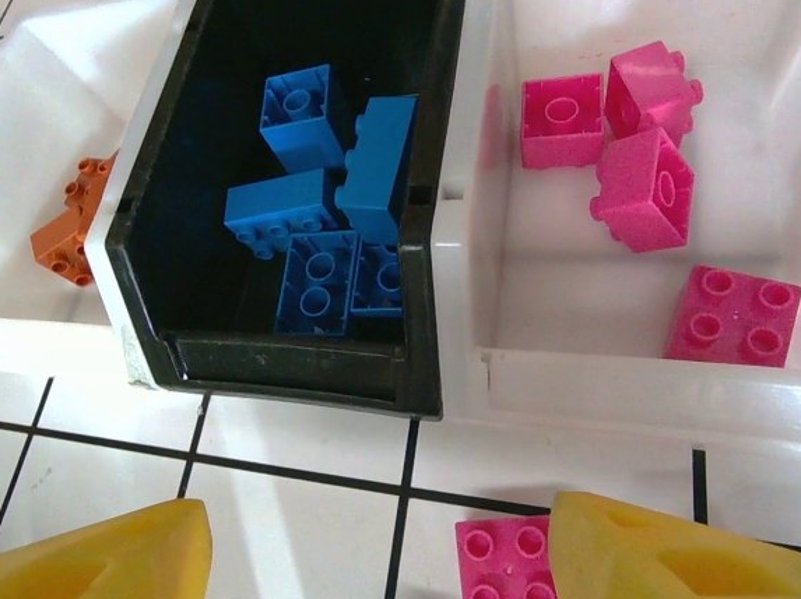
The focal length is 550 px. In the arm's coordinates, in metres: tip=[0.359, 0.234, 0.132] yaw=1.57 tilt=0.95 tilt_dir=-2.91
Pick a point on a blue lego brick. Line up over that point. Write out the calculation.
Blue lego brick: at (313, 303)
Going straight down, the gripper lands at: (471, 555)
Offset right in the image ≈ -0.055 m
Offset up in the image ≈ 0.098 m
Image right, in the arm's axes = (cos(yaw), sin(yaw)) = (cos(1.57), sin(1.57)) = (0.001, 1.000)
Image up, in the arm's axes = (-sin(yaw), cos(yaw)) = (-1.000, 0.001)
Move = offset right × image right + offset up × image up = -0.055 × (0.001, 1.000) + 0.098 × (-1.000, 0.001) = (-0.098, -0.055) m
Target = tip + move = (0.359, 0.234) + (-0.098, -0.055) = (0.261, 0.179) m
Length of the move = √((-0.098)² + (-0.055)²) = 0.112 m
Lined up to begin with (within 0.02 m)? 0.112 ≥ 0.02, so no
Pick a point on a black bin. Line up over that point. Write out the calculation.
Black bin: at (201, 299)
Going straight down, the gripper lands at: (471, 555)
Offset right in the image ≈ -0.103 m
Offset up in the image ≈ 0.104 m
Image right, in the arm's axes = (cos(yaw), sin(yaw)) = (cos(1.57), sin(1.57)) = (0.001, 1.000)
Image up, in the arm's axes = (-sin(yaw), cos(yaw)) = (-1.000, 0.001)
Move = offset right × image right + offset up × image up = -0.103 × (0.001, 1.000) + 0.104 × (-1.000, 0.001) = (-0.104, -0.103) m
Target = tip + move = (0.359, 0.234) + (-0.104, -0.103) = (0.255, 0.131) m
Length of the move = √((-0.104)² + (-0.103)²) = 0.146 m
Lined up to begin with (within 0.02 m)? 0.146 ≥ 0.02, so no
